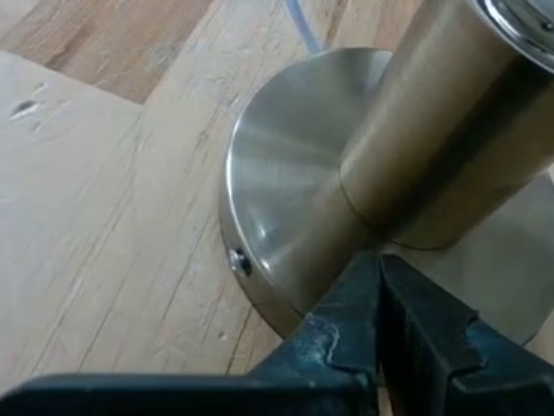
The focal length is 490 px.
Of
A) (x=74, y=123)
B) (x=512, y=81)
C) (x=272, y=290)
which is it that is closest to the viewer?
(x=512, y=81)

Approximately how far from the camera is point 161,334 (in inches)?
4.59

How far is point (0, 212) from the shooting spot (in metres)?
0.12

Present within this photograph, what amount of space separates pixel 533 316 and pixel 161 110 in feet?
0.39

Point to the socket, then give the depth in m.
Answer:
[454, 191], 0.099 m

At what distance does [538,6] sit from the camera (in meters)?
0.07

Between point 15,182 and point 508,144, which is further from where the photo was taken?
point 15,182

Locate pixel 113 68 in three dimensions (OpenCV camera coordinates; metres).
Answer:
(-0.048, -0.041, 0.149)

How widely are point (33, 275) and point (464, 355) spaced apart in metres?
0.10

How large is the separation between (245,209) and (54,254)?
0.150 ft

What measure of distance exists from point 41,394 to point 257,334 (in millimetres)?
86

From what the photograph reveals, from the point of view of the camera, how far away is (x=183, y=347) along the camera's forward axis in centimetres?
11.6

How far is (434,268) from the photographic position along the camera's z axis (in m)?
0.12

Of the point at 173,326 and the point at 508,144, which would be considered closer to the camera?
the point at 508,144

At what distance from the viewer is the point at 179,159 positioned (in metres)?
0.14

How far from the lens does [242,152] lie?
0.13m

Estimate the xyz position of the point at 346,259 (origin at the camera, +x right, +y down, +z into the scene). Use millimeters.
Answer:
(17, 12, 115)

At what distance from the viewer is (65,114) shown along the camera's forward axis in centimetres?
13.9
